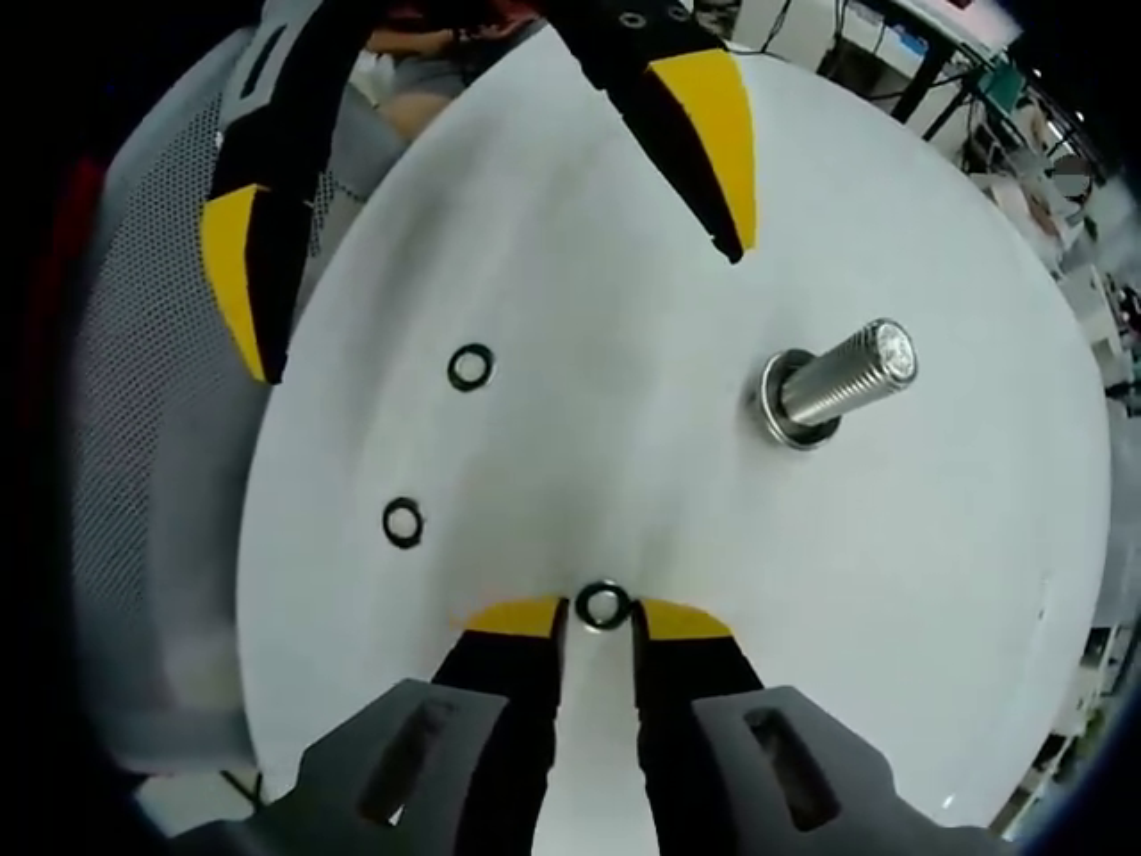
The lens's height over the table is 13.0 centimetres.
